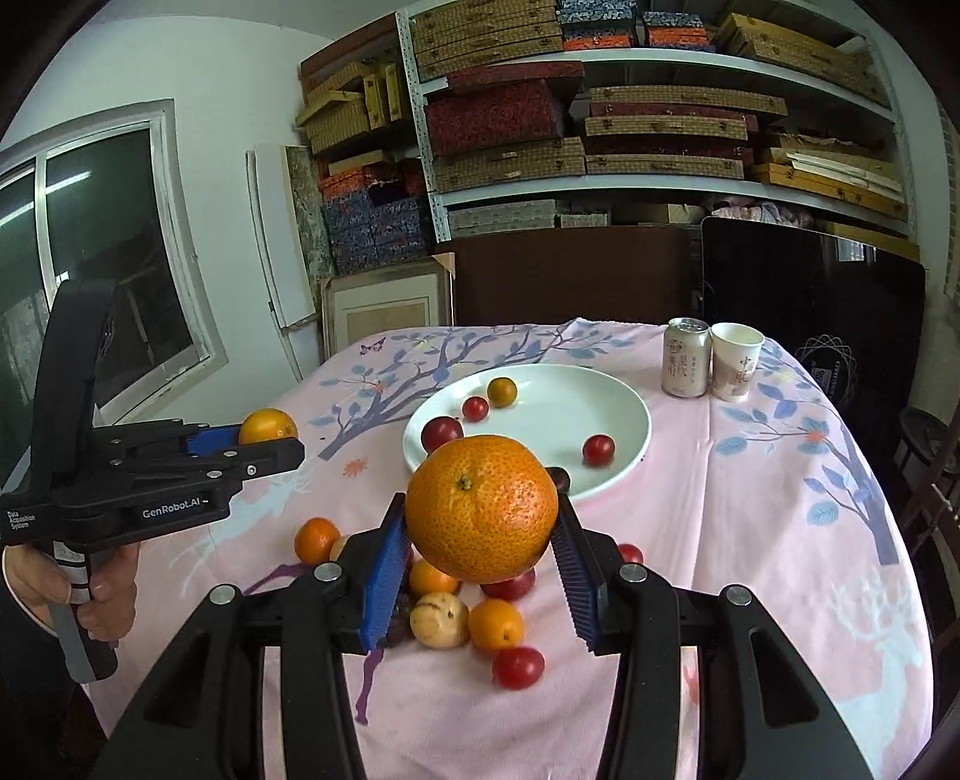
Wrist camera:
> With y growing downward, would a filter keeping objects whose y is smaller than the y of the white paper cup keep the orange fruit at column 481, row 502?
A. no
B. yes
A
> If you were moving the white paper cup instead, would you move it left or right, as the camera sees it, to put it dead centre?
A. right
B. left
B
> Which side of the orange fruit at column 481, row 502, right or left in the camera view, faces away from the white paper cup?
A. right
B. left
B
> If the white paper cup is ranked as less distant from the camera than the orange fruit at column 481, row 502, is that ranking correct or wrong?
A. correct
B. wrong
B
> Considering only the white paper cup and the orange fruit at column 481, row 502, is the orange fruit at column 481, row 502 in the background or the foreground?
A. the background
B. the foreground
B
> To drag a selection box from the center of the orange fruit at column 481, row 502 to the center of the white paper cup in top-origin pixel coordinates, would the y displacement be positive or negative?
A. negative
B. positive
A
